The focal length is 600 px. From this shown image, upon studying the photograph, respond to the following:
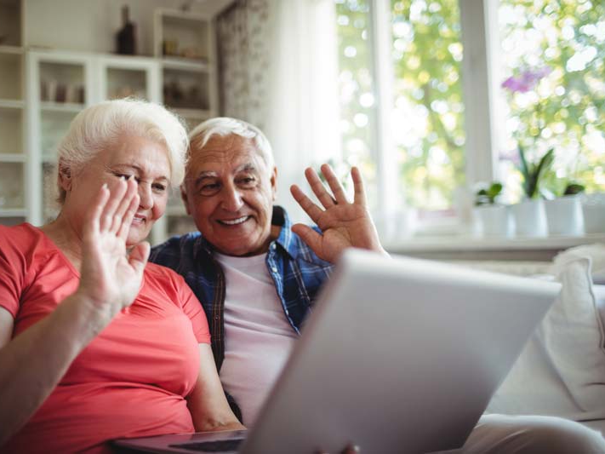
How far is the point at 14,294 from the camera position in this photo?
3.40 ft

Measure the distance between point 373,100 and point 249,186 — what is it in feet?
6.56

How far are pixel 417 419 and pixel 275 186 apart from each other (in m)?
1.04

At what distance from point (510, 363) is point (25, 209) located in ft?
12.5

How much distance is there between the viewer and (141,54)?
4.82 meters

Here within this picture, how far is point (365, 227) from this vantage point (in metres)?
1.49

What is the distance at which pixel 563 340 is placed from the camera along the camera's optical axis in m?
1.62

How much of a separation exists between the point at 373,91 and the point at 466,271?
2890 millimetres

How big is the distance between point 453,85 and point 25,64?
2853 mm

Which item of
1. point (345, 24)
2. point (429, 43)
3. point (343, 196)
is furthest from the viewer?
point (345, 24)

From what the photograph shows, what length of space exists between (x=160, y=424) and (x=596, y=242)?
1.57 m

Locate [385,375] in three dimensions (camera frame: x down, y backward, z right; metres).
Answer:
(0.19, -0.78, 0.11)

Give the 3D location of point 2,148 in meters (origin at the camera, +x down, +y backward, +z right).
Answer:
(-0.56, -4.26, -2.15)

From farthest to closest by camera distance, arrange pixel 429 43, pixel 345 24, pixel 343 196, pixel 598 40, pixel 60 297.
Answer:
pixel 345 24
pixel 429 43
pixel 598 40
pixel 343 196
pixel 60 297

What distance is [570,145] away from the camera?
2.48m

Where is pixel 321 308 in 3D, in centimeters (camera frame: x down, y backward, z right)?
(9, -65, 2)

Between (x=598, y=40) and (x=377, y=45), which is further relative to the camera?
(x=377, y=45)

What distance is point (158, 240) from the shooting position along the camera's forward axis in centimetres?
436

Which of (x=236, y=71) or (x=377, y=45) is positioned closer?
(x=377, y=45)

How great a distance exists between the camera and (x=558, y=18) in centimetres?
252

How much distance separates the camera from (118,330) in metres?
1.14

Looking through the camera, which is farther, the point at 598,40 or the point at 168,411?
the point at 598,40

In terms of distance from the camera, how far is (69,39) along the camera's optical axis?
458 cm
